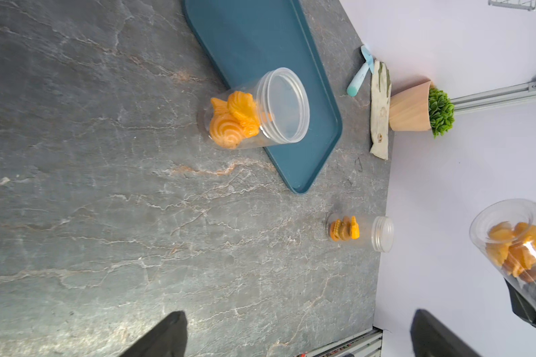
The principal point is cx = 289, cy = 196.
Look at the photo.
**Question:** Give the jar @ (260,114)'s location relative to the fingertip point as (x, y, z) in cm; axes follow the camera with x right, y forward, z up.
**Answer:** (-2.9, 10.6, 11.8)

